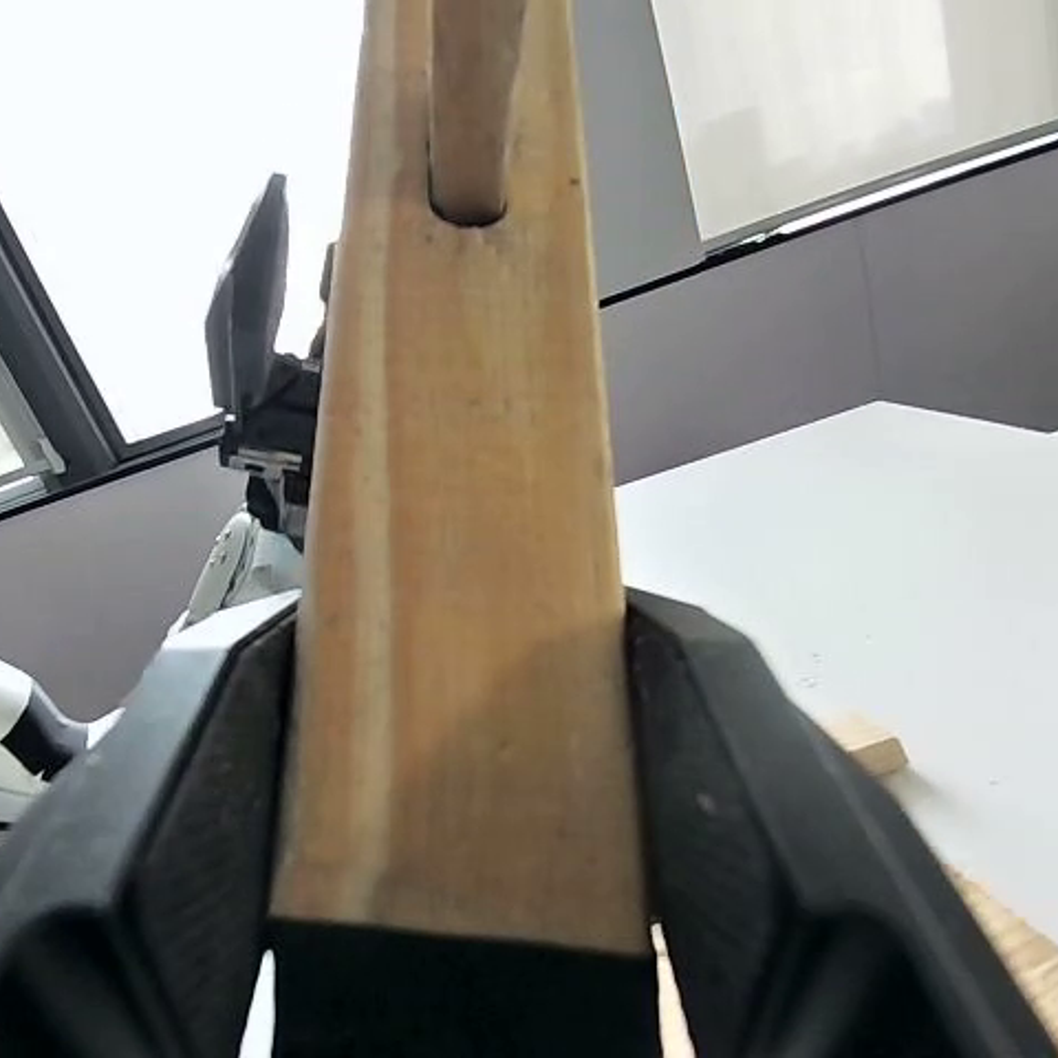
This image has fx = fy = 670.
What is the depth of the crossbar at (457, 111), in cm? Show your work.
Physical size ~ 1.1 cm
Edge pixels: (427, 110), (509, 114)
Size in the image = sqrt((509 - 427)**2 + (114 - 110)**2) = 82 px
Distance from the camera = focal length * physical size / size in the image = 670 * 1.1 / 82 = 9.0 cm
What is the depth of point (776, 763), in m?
0.062
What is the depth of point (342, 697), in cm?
8.1
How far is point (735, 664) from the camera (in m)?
0.071
